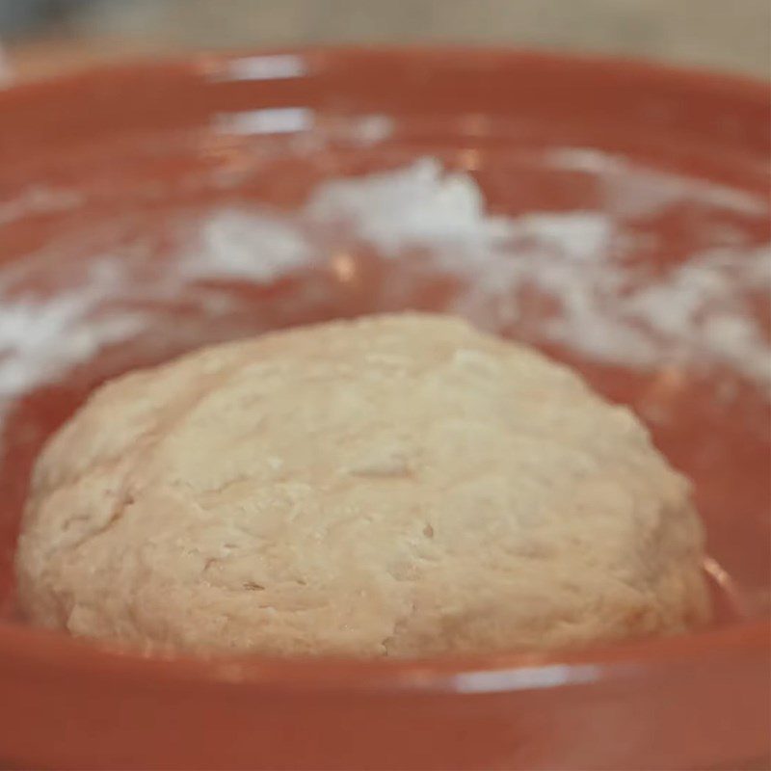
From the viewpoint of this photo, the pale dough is 403 millimetres away.
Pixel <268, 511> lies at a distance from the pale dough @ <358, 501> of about 22 millimetres.
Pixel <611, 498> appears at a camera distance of 417 millimetres.
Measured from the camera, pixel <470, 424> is 428 millimetres away.
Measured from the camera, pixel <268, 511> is 405 millimetres away.
